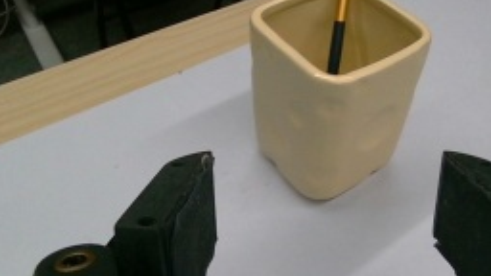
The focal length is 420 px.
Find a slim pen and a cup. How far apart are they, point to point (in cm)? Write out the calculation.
Slim pen: pixel (338, 27), depth ≈ 25.5 cm
Cup: pixel (330, 117), depth ≈ 21.9 cm
Difference across the image ≈ 6.2 cm
Depth difference = 25.5 - 21.9 = 3.6 cm
Total distance = sqrt(difference across the image^2 + depth difference^2) = sqrt(6.2^2 + 3.6^2) = 7.2 cm
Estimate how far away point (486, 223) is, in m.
0.086
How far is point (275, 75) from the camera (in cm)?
23.1
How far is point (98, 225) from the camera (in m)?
0.269
